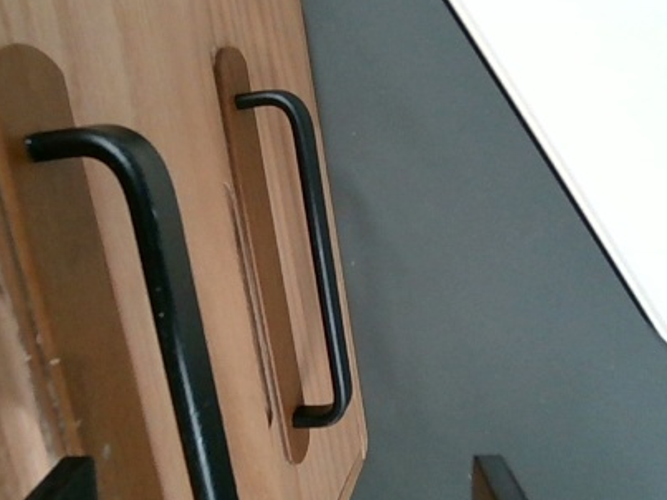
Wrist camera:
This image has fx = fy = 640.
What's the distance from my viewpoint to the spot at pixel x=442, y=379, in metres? 0.446 metres
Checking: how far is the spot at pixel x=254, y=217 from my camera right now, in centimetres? 29.8 centimetres
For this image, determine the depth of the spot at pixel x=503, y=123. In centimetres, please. 38.8 centimetres
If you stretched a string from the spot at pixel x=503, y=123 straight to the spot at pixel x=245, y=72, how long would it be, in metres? 0.167 metres
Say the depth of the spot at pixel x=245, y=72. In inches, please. 12.1 inches
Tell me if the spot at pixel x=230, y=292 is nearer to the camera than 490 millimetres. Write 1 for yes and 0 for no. 1
